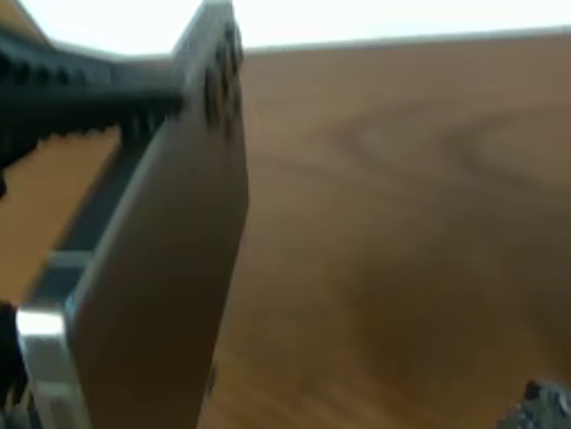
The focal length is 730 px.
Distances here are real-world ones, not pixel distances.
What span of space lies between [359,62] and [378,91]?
0.046m

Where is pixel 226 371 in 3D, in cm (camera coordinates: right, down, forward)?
(-3.4, 8.7, 40.8)

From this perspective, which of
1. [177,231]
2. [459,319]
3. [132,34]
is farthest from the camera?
[132,34]

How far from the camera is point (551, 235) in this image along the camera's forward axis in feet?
1.242

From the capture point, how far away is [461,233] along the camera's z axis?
1.325 ft

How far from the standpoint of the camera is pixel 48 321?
95 millimetres

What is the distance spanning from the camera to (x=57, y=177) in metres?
0.678

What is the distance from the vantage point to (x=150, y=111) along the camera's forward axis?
14.3 cm

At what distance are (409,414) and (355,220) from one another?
5.35 inches

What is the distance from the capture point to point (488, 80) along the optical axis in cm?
48.1

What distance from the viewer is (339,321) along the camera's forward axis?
398 millimetres

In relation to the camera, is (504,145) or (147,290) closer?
(147,290)

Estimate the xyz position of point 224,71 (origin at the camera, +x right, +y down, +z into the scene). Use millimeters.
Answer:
(-18, -40, 205)

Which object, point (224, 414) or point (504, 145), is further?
point (504, 145)

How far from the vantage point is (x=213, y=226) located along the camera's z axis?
7.55 inches

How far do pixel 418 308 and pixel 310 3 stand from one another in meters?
0.293

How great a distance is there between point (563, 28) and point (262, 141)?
8.19 inches

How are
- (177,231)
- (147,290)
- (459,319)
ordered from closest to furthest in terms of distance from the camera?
(147,290) → (177,231) → (459,319)

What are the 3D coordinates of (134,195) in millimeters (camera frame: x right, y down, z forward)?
(-26, -3, 123)

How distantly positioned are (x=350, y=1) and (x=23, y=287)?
13.30 inches

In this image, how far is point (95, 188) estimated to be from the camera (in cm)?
12.7

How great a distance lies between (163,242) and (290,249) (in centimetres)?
31.4

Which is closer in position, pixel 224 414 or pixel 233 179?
pixel 233 179
